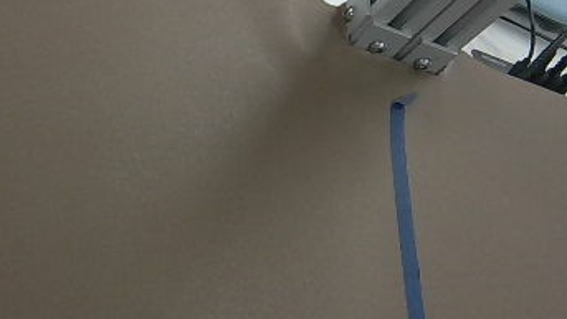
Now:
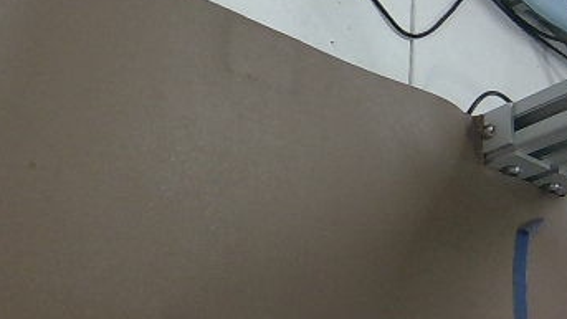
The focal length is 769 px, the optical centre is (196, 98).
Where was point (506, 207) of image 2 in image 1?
[378, 85]
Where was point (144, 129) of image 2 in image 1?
out of view
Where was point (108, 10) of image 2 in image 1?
out of view
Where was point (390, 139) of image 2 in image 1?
[250, 24]
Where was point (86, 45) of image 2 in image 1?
out of view
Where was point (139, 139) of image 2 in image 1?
out of view
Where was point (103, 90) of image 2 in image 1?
out of view
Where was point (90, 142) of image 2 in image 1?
out of view
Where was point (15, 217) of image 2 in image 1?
out of view
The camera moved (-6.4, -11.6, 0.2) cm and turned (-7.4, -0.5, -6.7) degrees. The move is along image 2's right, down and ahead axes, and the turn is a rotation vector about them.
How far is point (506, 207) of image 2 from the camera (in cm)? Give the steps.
In image 1: (378, 85)
Lens distortion: small
Corrected for the turn = (378, 85) rotated by (7.4, 0.5, 6.7) degrees = (393, 7)
Shift in y = 7 - 207 = -200 px
Pixels from centre = 7 - 98 = -91 px
Depth = (focal length × move down - pixels from centre × move ahead) / shift = (769 × (-11.6) - (-91) × 0.2) / (-200) = (-8920.4 - (-18.2)) / (-200) = -8902.2 / (-200) = 44.5 cm
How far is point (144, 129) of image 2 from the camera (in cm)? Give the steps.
In image 1: out of view, so can't triangulate
Depth ≈ 35.2 cm
